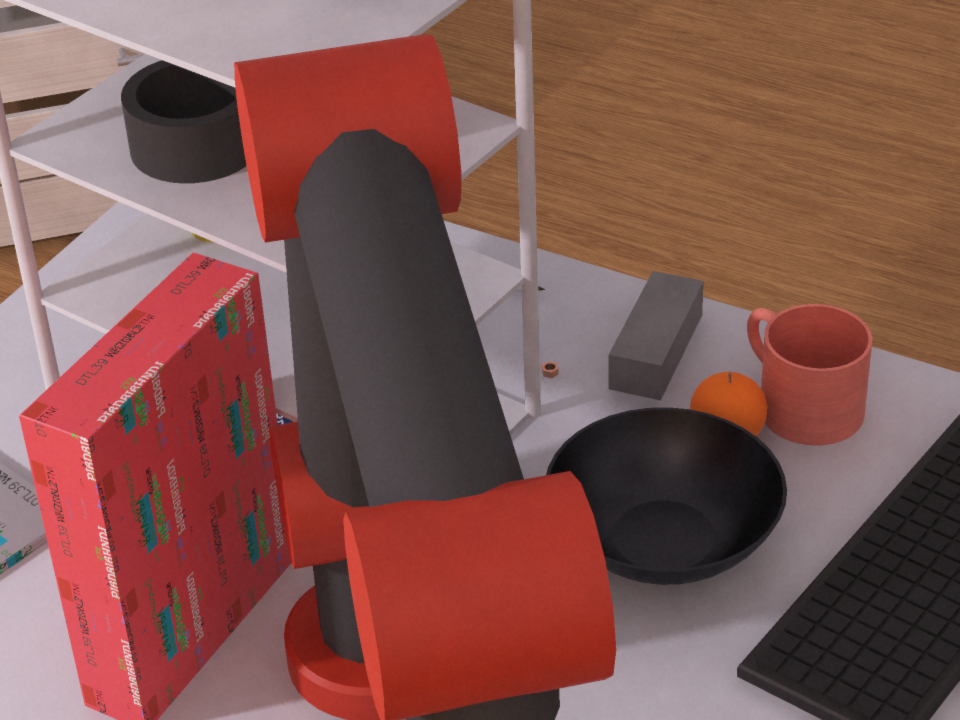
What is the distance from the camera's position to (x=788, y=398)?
1.698m

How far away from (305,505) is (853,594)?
428mm

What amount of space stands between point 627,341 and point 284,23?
0.470m

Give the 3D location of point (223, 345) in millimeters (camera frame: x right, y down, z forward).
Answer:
(-173, -10, 1452)

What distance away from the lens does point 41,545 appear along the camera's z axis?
1660 mm

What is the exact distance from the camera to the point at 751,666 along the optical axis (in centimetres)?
151.9

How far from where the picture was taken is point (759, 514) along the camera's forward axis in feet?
5.318

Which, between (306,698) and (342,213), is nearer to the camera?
(342,213)

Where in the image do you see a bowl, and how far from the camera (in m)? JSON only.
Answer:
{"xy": [675, 492], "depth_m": 1.674}

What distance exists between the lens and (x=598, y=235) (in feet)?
9.939

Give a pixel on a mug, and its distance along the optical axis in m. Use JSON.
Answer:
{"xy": [808, 391], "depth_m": 1.684}

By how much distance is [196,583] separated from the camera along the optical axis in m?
1.512

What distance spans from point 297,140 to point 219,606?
54.6 cm

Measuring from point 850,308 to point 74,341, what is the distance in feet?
4.362

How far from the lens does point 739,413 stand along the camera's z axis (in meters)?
1.683

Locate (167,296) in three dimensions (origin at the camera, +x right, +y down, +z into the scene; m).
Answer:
(-0.211, -0.043, 1.448)

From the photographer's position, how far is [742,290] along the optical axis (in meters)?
2.919

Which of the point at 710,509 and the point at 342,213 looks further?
the point at 710,509

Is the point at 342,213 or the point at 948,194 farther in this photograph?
the point at 948,194
